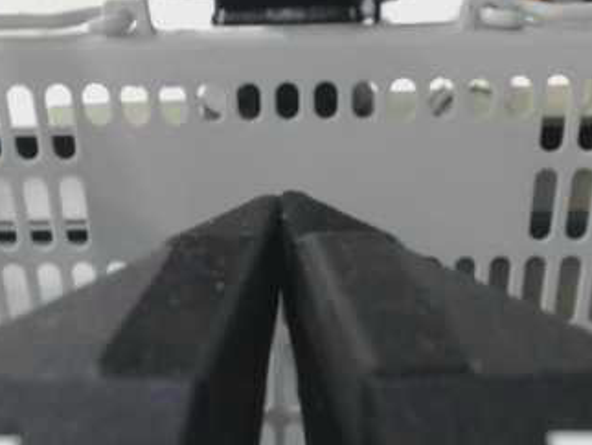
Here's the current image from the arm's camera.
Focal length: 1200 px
How far away does the point at (204, 197) sit from the point where this was shot? Round it.
The camera is 42 cm from the point at (204, 197).
What distance separates the point at (385, 210) from the camera? Round it.
42 cm or so.
Estimate depth: the point at (61, 19). Round it.
The camera is 40 cm from the point at (61, 19).
